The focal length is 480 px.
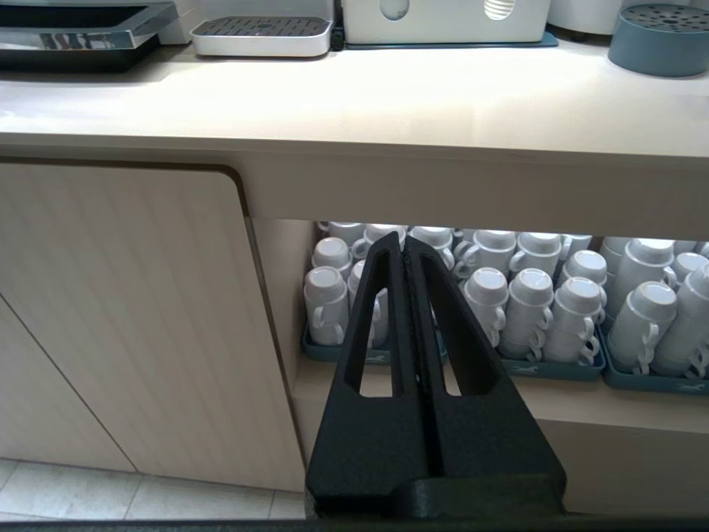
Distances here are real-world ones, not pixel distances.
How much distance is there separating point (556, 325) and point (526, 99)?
1.320 feet

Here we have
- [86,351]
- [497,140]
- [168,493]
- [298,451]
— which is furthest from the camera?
[168,493]

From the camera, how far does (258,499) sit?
3.562ft

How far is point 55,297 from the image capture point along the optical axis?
2.271ft

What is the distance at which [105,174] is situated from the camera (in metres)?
0.528

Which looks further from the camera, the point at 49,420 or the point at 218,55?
the point at 49,420

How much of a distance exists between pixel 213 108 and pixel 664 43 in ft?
1.729

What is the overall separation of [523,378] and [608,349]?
15.8 centimetres

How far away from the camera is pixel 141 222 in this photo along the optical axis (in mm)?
569

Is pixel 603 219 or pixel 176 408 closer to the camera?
pixel 603 219

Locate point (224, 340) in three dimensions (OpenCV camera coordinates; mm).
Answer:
(-191, 109, 708)

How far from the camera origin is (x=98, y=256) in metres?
0.620

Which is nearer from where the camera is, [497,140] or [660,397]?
[497,140]

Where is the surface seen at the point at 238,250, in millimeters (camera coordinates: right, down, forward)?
(-138, -19, 579)

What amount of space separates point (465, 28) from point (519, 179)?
29.9 cm

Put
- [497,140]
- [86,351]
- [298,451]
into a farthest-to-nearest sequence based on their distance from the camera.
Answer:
[298,451], [86,351], [497,140]

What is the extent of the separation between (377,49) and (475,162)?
0.967 feet

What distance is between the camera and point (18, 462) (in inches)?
46.39

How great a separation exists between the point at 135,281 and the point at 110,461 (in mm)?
661

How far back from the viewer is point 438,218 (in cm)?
52.4

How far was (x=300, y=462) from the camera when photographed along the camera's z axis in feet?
3.119

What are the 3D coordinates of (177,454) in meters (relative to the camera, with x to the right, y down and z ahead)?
(-0.371, 0.395, 1.008)

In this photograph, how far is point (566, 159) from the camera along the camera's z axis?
1.488ft
